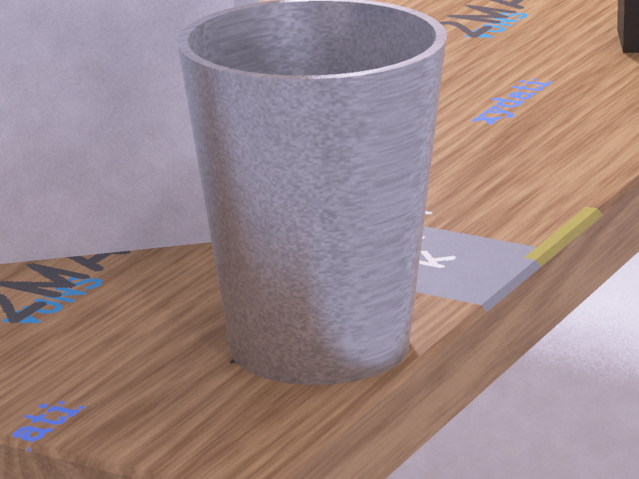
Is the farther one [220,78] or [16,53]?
[16,53]

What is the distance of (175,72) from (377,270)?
126 millimetres

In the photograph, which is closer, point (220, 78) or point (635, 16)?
point (220, 78)

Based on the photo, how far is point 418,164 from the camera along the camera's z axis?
2.204 feet

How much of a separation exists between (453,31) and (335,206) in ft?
1.155

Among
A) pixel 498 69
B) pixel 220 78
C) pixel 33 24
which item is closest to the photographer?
pixel 220 78

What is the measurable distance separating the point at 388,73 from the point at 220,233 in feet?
0.238

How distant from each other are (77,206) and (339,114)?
155mm

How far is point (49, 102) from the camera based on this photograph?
760mm

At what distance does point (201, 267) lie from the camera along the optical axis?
770 millimetres

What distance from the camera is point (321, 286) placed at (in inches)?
26.45

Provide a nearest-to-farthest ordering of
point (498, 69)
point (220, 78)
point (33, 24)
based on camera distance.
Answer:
point (220, 78) < point (33, 24) < point (498, 69)

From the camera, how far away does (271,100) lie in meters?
0.645

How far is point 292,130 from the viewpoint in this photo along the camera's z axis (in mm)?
648

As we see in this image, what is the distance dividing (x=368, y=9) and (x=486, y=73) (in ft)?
0.814

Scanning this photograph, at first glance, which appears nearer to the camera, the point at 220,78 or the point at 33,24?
the point at 220,78

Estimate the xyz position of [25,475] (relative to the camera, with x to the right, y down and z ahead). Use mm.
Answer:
(-81, 65, 662)

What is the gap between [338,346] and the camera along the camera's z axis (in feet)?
2.238

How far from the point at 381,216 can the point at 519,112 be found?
0.246 m

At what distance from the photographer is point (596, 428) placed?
2.543 m

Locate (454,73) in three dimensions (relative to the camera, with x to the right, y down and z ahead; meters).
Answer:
(0.053, -0.066, 0.948)

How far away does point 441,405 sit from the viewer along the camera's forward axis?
0.719 m

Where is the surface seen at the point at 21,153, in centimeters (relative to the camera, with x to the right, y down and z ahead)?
(-9.5, -2.7, 76.5)
